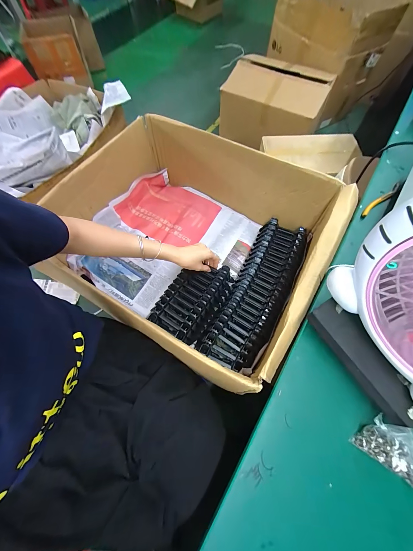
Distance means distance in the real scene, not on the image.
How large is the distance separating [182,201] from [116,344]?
581mm

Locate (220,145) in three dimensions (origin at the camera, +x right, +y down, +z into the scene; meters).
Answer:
(0.038, -0.363, 0.624)

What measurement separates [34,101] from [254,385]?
1387mm

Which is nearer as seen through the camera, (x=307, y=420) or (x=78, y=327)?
(x=307, y=420)

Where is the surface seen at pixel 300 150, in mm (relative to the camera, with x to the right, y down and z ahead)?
(560, -749, 1337)

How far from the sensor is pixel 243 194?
752 millimetres

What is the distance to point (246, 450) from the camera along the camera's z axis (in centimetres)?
32.1

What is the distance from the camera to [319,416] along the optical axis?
337mm

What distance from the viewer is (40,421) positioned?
248 mm

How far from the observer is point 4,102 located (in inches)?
37.73

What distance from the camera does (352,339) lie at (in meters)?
0.32

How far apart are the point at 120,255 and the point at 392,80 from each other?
249.9 centimetres

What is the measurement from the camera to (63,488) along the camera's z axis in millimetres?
336

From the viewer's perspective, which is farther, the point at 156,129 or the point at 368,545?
the point at 156,129

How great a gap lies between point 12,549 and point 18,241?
454 mm

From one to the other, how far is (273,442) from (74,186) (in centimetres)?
71.8

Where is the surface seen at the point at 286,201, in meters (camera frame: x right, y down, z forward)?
(0.241, -0.224, 0.672)

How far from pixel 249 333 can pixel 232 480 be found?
296mm

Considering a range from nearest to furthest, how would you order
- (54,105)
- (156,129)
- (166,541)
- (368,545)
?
(368,545), (166,541), (156,129), (54,105)

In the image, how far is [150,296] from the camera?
2.257 feet

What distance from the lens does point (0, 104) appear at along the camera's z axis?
0.96 metres

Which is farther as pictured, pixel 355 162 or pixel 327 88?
pixel 327 88

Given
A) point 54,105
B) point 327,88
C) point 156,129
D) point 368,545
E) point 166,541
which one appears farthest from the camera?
point 327,88
